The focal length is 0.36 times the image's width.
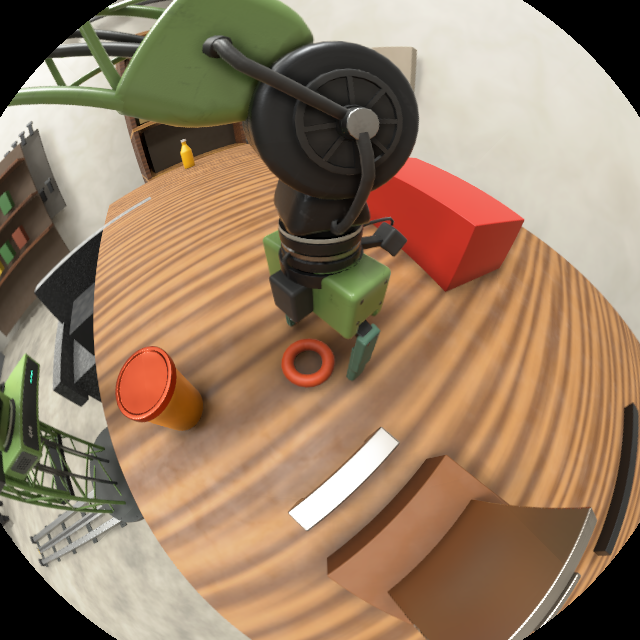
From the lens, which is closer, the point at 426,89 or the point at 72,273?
the point at 72,273

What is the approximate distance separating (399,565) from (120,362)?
1.555ft

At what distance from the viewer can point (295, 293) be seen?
0.544 ft

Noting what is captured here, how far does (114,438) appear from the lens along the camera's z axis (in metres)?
0.207

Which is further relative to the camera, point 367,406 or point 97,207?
point 97,207

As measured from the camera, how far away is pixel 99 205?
2.078 metres

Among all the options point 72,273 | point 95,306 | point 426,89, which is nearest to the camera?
point 95,306

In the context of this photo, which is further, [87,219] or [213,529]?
[87,219]

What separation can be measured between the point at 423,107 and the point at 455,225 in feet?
4.900

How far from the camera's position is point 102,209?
216.0cm

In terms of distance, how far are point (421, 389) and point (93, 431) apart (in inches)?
74.89

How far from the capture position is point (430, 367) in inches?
10.99

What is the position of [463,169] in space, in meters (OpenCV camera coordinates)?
(0.938, -0.984, 1.055)

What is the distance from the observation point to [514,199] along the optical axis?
0.905m

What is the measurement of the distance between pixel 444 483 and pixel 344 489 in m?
0.098

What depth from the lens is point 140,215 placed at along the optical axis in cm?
68.7

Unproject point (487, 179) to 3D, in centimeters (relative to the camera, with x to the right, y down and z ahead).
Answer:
(105.8, -88.8, 97.2)

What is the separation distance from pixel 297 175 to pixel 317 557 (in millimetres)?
317

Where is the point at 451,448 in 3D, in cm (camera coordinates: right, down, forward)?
(15.7, 15.4, 21.1)

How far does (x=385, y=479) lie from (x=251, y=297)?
32.3 cm

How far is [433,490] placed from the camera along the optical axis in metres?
0.149

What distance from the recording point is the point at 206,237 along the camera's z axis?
1.618ft

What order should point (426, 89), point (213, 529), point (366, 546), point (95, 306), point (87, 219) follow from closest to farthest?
point (366, 546), point (213, 529), point (95, 306), point (426, 89), point (87, 219)
